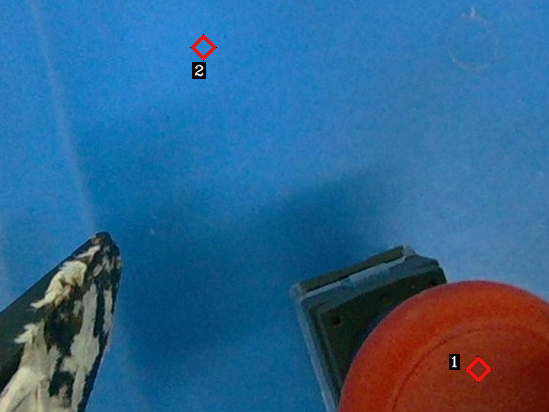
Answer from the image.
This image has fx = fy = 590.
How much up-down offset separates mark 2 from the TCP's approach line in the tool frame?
up 0.9 centimetres
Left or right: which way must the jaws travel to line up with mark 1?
right
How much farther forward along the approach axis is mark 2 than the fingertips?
6.6 centimetres
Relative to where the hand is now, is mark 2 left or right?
left
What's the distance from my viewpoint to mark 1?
7.4 centimetres
